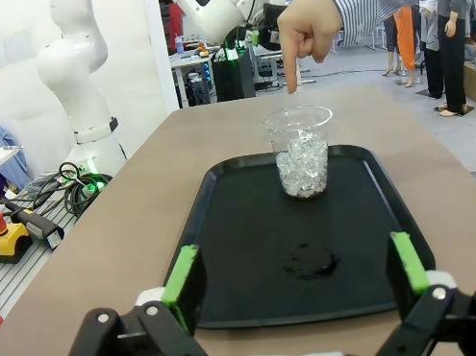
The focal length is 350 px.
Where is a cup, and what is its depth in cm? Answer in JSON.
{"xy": [298, 149], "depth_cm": 40.9}
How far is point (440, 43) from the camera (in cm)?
282.5
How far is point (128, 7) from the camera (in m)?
1.718
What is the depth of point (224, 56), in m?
3.118
